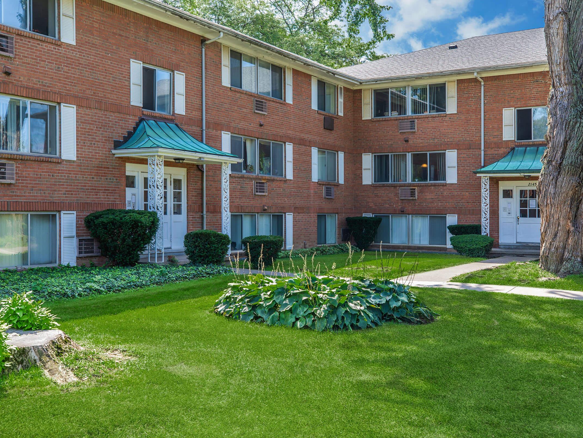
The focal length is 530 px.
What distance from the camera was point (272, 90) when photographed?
57.3 ft

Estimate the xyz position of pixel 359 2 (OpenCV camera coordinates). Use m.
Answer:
(2.57, -8.21, 20.09)

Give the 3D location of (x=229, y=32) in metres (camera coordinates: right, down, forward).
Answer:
(-1.72, -5.15, 14.57)

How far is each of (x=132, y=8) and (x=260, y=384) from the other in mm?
11191

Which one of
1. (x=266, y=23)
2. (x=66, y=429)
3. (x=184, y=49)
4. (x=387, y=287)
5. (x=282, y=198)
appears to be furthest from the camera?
(x=266, y=23)

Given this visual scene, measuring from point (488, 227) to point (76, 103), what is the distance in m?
13.7

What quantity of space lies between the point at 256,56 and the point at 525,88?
31.0 feet

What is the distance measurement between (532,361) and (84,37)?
11.2 m

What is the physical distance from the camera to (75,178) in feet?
38.4

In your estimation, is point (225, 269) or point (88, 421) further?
point (225, 269)

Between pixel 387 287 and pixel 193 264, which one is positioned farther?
pixel 193 264

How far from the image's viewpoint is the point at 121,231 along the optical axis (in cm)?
1132

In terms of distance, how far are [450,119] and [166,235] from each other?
11.6 meters

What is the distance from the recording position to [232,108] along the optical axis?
15.8 metres

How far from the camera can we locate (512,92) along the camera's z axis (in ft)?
61.2

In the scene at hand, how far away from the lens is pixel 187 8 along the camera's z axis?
29.0 meters

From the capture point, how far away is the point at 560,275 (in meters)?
11.2

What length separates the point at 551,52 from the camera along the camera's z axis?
37.8ft

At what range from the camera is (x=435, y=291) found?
943 centimetres

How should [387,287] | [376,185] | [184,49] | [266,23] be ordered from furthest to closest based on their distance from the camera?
[266,23]
[376,185]
[184,49]
[387,287]

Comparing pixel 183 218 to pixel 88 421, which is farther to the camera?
pixel 183 218

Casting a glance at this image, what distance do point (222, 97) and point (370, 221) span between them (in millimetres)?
7570

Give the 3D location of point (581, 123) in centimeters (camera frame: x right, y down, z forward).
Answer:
(606, -199, 1112)
